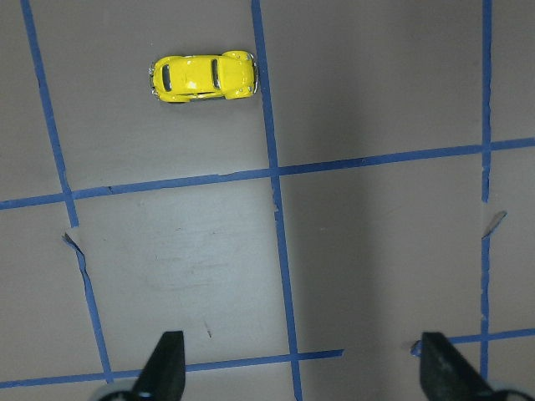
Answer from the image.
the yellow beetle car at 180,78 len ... 11.4 cm
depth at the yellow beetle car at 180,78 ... 39.7 cm
